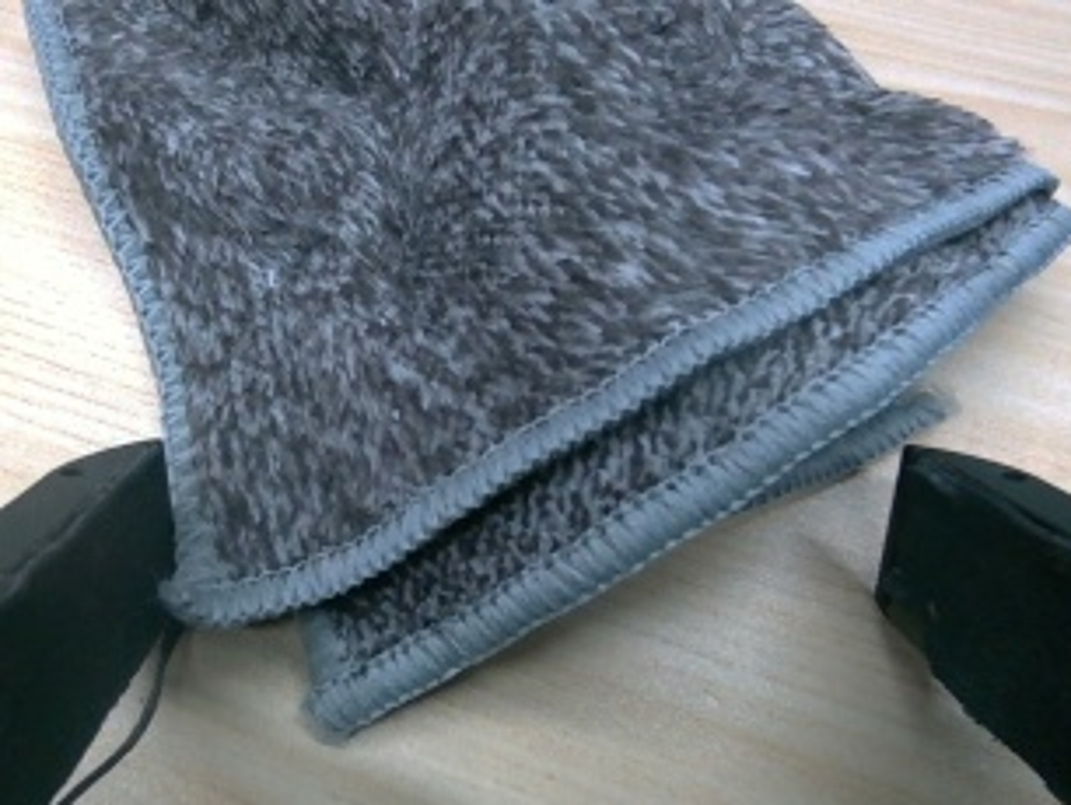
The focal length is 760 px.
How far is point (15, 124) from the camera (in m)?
0.14
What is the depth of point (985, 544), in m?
0.07
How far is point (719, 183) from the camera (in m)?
0.09
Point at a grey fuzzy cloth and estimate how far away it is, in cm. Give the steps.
Location: (561, 253)
Opposite edges: (159, 373), (1031, 167)
Size in the image = √((1031 − 159)² + (373 − 167)²) = 896 px
Actual size ≈ 11.0 cm
Distance = focal length × actual size ÷ size in the image = 760 × 11.0 ÷ 896 = 9.3 cm
